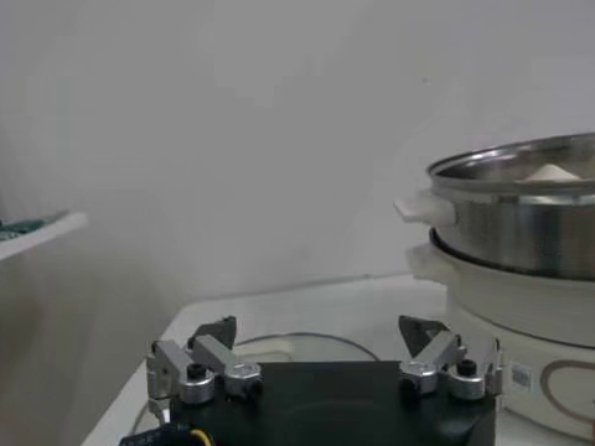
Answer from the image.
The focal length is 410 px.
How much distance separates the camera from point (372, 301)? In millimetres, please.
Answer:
Point (372, 301) appears at a camera distance of 650 mm.
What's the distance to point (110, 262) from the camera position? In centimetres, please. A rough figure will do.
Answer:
From the lens, point (110, 262) is about 77 cm away.
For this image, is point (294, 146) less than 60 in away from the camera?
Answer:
yes
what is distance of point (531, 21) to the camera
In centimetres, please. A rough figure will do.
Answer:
Looking through the camera, point (531, 21) is about 63 cm away.
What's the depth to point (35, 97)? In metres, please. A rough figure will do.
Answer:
Point (35, 97) has a depth from the camera of 0.71 m.
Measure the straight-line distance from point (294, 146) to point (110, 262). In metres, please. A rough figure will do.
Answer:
Measured in 3D, the distance from point (294, 146) to point (110, 262) is 0.41 m.
